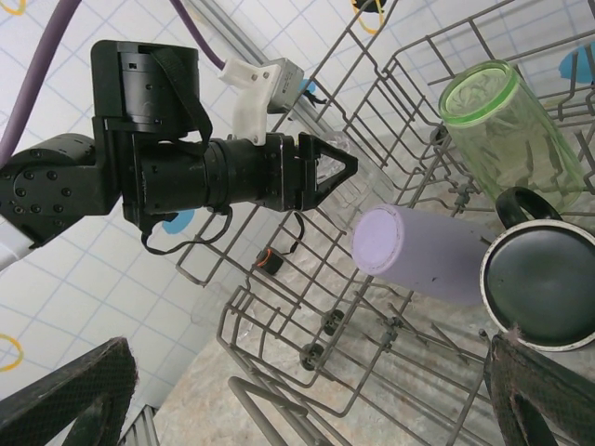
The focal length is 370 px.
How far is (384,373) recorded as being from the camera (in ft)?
1.33

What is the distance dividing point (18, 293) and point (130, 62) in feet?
1.98

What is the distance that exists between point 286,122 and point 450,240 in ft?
2.11

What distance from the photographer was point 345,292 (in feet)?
1.64

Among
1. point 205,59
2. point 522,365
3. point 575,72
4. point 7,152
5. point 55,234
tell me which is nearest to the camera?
point 522,365

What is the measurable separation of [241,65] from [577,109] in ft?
1.34

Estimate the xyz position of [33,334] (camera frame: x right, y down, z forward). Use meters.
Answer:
(-0.487, 0.202, 0.656)

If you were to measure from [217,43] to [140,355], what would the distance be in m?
0.68

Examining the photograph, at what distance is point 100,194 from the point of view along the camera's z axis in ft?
0.84

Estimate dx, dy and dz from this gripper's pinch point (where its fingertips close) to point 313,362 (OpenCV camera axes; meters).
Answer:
(0.014, 0.143, 0.367)

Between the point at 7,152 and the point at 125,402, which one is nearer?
the point at 125,402

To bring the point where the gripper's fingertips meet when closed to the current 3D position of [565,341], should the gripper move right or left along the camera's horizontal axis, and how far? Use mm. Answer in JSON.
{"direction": "right", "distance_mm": 147}

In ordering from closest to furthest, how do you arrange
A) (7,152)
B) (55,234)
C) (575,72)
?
(7,152) → (55,234) → (575,72)

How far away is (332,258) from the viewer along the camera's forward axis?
0.61 meters

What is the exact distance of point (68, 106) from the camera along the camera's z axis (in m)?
0.65

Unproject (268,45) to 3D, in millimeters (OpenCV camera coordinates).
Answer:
(-69, -374, 763)

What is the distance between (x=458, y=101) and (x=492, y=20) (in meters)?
0.25

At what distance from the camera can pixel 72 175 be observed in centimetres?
24.8

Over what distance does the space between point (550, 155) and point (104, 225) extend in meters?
0.71

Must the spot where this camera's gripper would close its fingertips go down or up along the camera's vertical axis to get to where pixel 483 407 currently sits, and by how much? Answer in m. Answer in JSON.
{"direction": "down", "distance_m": 0.125}

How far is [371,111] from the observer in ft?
2.45

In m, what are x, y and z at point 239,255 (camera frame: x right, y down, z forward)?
(-0.142, 0.073, 0.839)

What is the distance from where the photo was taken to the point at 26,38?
2.025ft

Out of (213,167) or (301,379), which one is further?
(301,379)

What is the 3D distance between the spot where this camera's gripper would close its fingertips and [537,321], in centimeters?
18.9

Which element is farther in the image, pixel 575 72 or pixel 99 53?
pixel 575 72

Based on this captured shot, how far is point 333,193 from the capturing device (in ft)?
1.47
